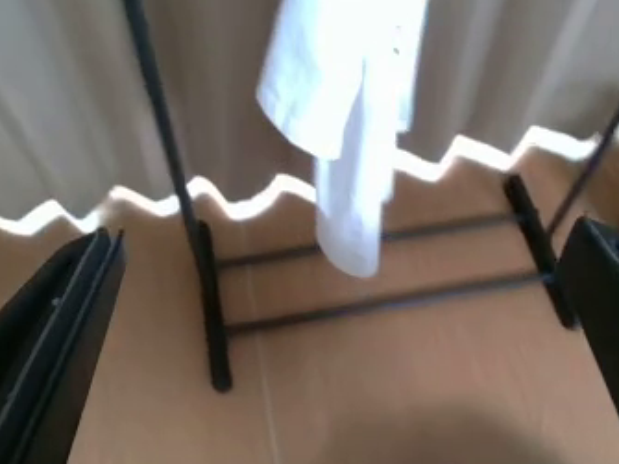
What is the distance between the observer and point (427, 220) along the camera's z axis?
4.821 feet

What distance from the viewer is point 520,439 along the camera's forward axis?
1166 mm

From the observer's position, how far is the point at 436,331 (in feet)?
4.26

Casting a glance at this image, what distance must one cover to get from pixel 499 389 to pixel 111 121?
0.96 metres

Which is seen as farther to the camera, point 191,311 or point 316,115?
point 191,311

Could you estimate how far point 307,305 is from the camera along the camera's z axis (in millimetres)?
1332

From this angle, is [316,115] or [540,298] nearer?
[316,115]

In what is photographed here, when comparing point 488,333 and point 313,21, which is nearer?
point 313,21

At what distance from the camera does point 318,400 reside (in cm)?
121.3

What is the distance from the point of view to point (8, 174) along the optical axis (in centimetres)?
131.1

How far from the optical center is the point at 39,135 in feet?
3.96

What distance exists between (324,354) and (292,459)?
22.9cm

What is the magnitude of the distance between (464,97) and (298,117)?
0.91 m

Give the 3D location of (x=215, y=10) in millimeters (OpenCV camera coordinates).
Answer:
(-159, -373, 1041)

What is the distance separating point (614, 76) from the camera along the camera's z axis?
1386 millimetres

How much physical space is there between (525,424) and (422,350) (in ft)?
0.81

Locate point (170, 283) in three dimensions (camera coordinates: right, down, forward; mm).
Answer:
(-315, 118, 1371)

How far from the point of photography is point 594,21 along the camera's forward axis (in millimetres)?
1287

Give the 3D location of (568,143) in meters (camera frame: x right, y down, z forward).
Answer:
(0.665, -0.227, 1.580)

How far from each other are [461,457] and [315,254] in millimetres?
542

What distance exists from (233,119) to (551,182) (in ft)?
2.69
